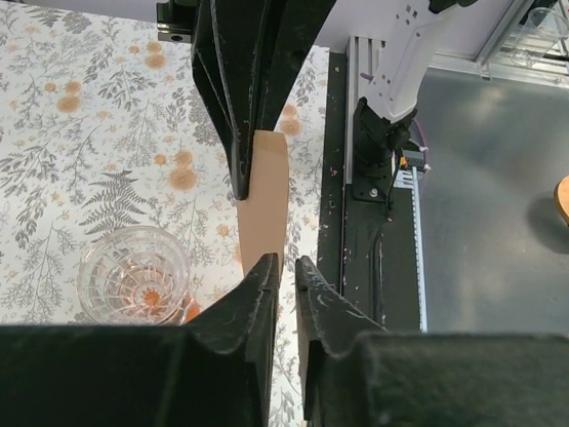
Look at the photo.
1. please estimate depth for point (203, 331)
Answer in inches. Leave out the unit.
3.1
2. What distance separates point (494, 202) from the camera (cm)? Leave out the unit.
70.8
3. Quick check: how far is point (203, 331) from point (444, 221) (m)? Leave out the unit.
0.669
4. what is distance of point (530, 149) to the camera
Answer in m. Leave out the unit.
0.775
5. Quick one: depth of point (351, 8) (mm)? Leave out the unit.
817
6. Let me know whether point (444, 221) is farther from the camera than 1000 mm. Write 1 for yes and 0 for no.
0
